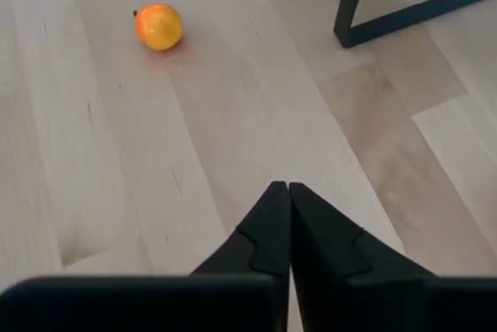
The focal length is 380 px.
Looking at the orange fruit @ (x=157, y=20), how wide is it? Answer in a sentence.
I'd put it at 1.2 in.
Need depth of the orange fruit @ (x=157, y=20) from the camera. Answer in a sentence.
Its depth is about 9.8 in.
